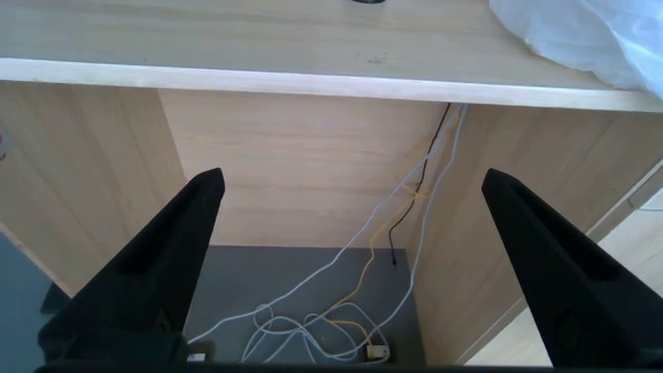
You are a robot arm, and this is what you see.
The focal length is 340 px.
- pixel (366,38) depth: 0.353m
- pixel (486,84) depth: 0.321m
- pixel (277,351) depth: 1.131m
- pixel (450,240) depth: 0.980m
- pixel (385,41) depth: 0.355m
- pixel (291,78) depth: 0.308m
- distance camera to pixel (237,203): 1.180m
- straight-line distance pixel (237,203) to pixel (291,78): 0.929m
